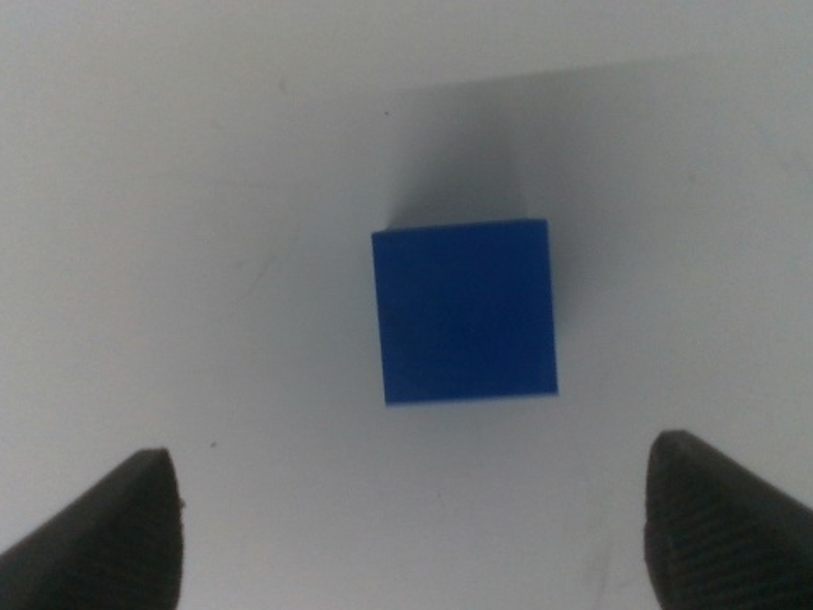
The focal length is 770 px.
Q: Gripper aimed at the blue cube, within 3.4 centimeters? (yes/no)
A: yes
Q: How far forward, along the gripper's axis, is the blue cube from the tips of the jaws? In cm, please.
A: around 8.5 centimeters
